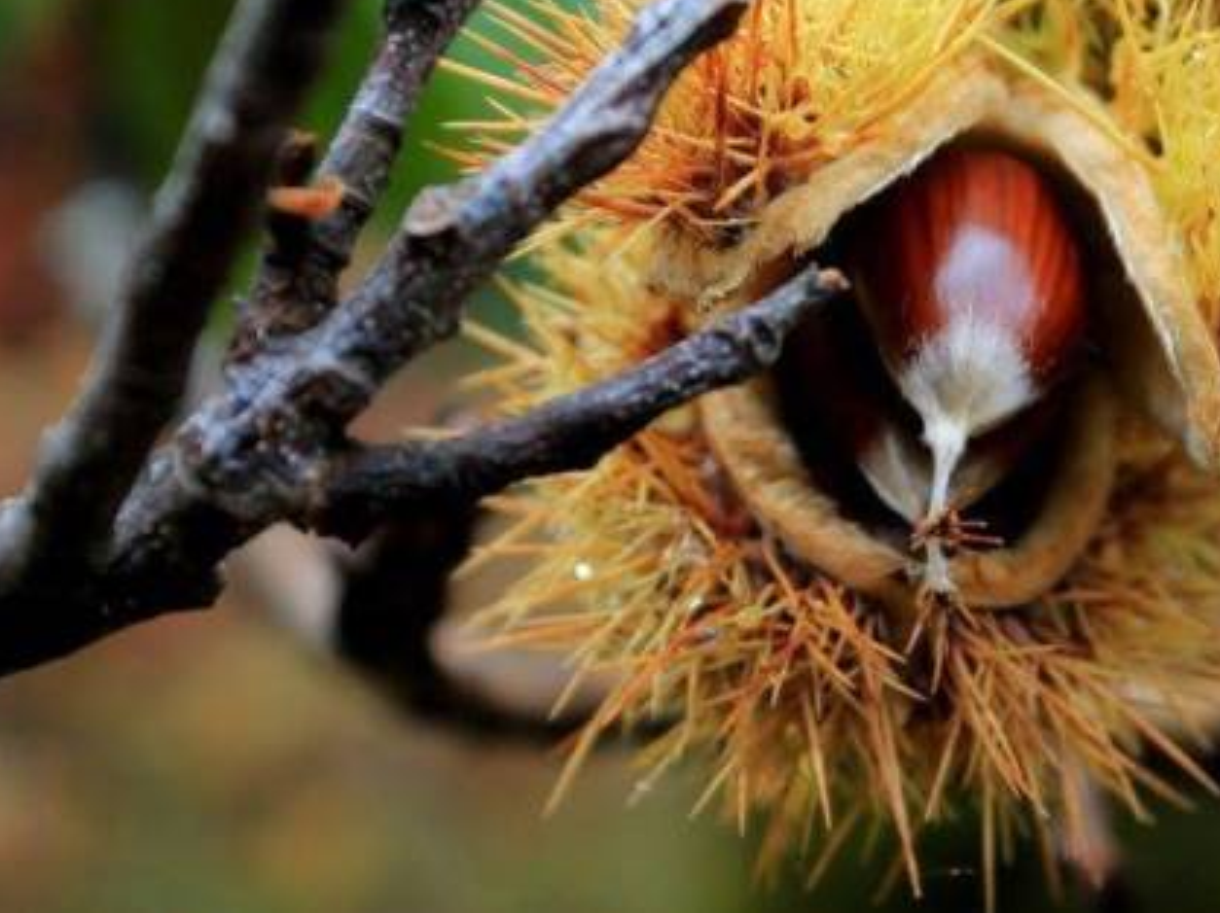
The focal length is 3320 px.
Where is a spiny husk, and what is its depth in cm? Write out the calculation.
Location: (839, 646)
Opposite edges: (506, 506), (1201, 774)
Size in the image = √((1201 − 506)² + (774 − 506)²) = 745 px
Physical size ≈ 6.5 cm
Depth = focal length × physical size ÷ size in the image = 3320 × 6.5 ÷ 745 = 29.0 cm
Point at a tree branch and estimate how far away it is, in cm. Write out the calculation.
Location: (567, 415)
Opposite edges: (322, 526), (847, 287)
Size in the image = √((847 − 322)² + (526 − 287)²) = 577 px
Physical size ≈ 4.2 cm
Depth = focal length × physical size ÷ size in the image = 3320 × 4.2 ÷ 577 = 24.2 cm
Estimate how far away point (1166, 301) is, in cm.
27.1
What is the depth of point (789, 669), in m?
0.281
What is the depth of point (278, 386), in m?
0.236
